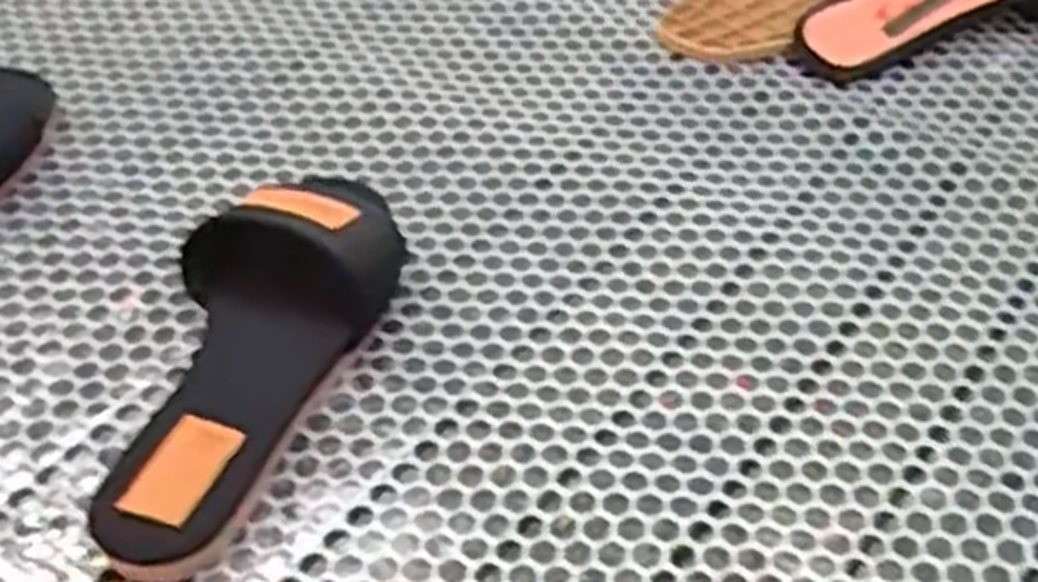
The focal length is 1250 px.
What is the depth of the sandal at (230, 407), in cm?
59.9
